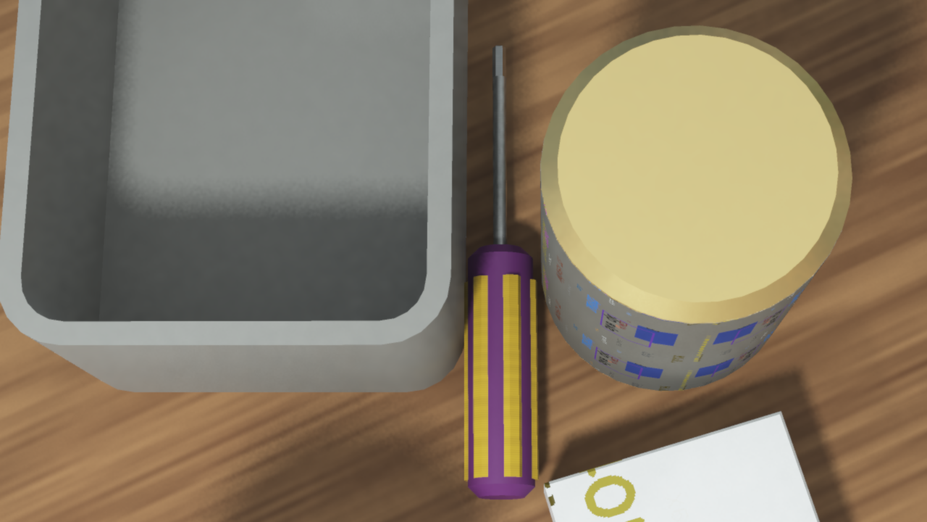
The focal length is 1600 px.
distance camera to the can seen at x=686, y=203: 37.7cm
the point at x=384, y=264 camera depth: 48.7cm
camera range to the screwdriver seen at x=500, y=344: 46.2cm
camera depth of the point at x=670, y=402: 47.6cm
